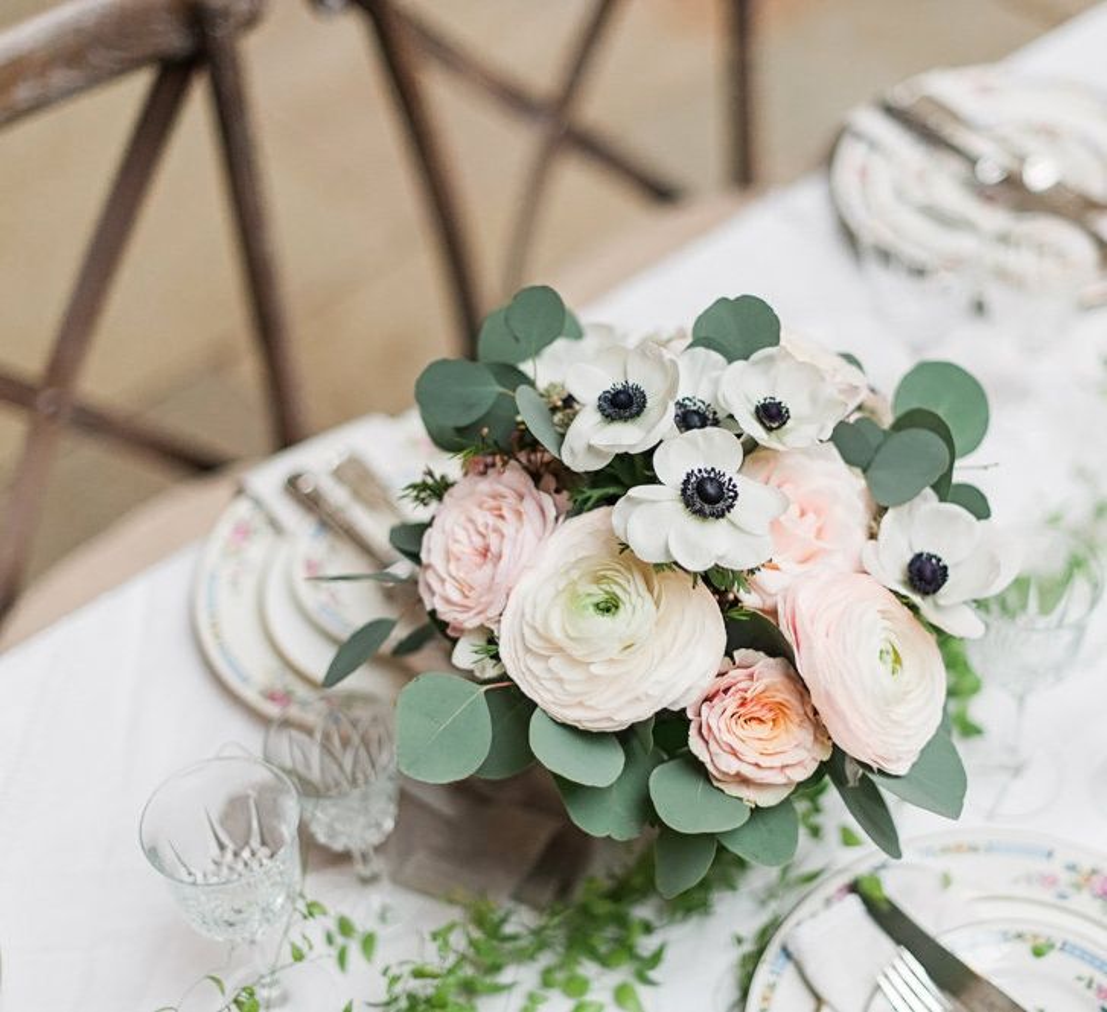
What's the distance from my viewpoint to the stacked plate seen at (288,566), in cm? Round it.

131cm.

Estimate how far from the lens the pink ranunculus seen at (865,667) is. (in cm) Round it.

100cm.

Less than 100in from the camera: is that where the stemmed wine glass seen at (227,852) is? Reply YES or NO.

YES.

